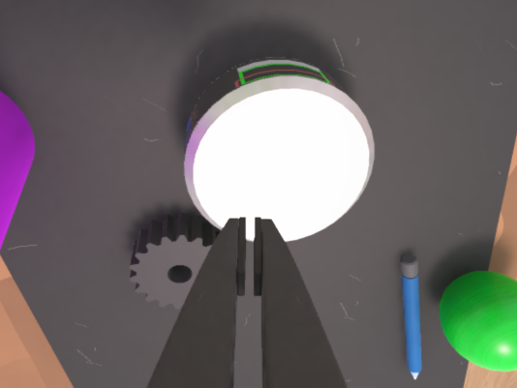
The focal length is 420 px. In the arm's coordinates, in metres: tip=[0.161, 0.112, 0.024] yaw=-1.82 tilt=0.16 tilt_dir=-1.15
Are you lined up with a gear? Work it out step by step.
Gear: pixel (167, 253)
Spot straight below the gripper: (236, 151)
Error right in the image: about -0.035 m
Error up in the image: about -0.067 m
Image right, in the arm's axes = (cos(yaw), sin(yaw)) = (cos(-1.82), sin(-1.82)) = (-0.247, -0.969)
Image up, in the arm's axes = (-sin(yaw), cos(yaw)) = (0.969, -0.247)
Move = error right * image right + error up * image up = -0.035 * (-0.247, -0.969) + (-0.067) * (0.969, -0.247) = (-0.056, 0.050) m
Target = tip + move = (0.161, 0.112) + (-0.056, 0.050) = (0.105, 0.162) m
Length of the move = sqrt((-0.056)^2 + 0.050^2) = 0.075 m
Lined up (within 0.02 m)? 0.075 >= 0.02, so no
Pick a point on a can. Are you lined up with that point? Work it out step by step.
Can: pixel (277, 148)
Spot straight below the gripper: (236, 151)
Error right in the image: about 0.017 m
Error up in the image: about 0.000 m
Image right, in the arm's axes = (cos(yaw), sin(yaw)) = (cos(-1.82), sin(-1.82)) = (-0.247, -0.969)
Image up, in the arm's axes = (-sin(yaw), cos(yaw)) = (0.969, -0.247)
Move = error right * image right + error up * image up = 0.017 * (-0.247, -0.969) + 0.000 * (0.969, -0.247) = (-0.004, -0.016) m
Target = tip + move = (0.161, 0.112) + (-0.004, -0.016) = (0.157, 0.096) m
Length of the move = sqrt((-0.004)^2 + (-0.016)^2) = 0.016 m
Lined up (within 0.02 m)? 0.016 < 0.02, so yes
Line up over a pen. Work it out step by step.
Pen: pixel (411, 312)
Spot straight below the gripper: (236, 151)
Error right in the image: about 0.117 m
Error up in the image: about -0.139 m
Image right, in the arm's axes = (cos(yaw), sin(yaw)) = (cos(-1.82), sin(-1.82)) = (-0.247, -0.969)
Image up, in the arm's axes = (-sin(yaw), cos(yaw)) = (0.969, -0.247)
Move = error right * image right + error up * image up = 0.117 * (-0.247, -0.969) + (-0.139) * (0.969, -0.247) = (-0.164, -0.079) m
Target = tip + move = (0.161, 0.112) + (-0.164, -0.079) = (-0.003, 0.033) m
Length of the move = sqrt((-0.164)^2 + (-0.079)^2) = 0.182 m
Already lined up (within 0.02 m)? 0.182 >= 0.02, so no
